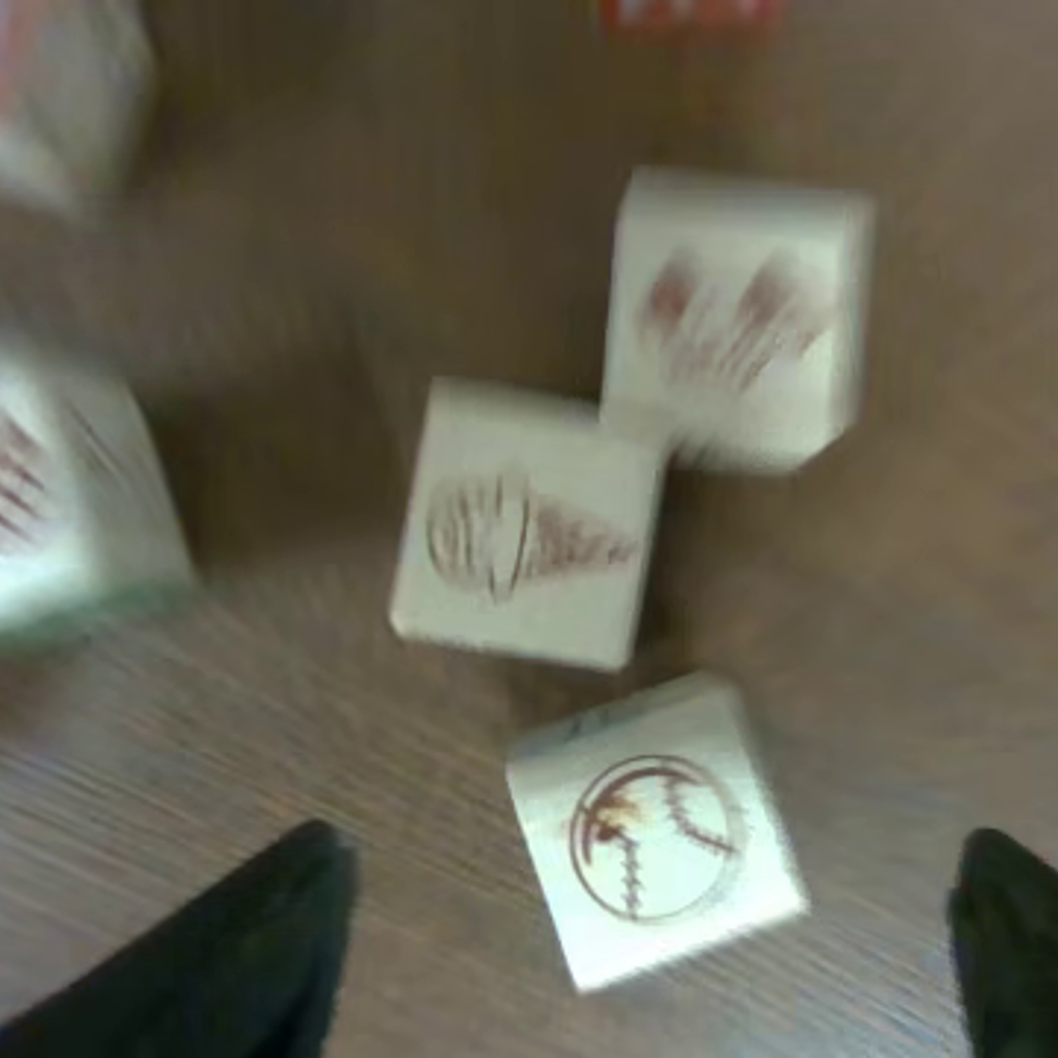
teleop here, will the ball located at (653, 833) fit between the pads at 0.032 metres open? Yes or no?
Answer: Yes.
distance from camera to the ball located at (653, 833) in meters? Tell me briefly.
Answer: The ball located at (653, 833) has a depth from the camera of 0.117 metres.
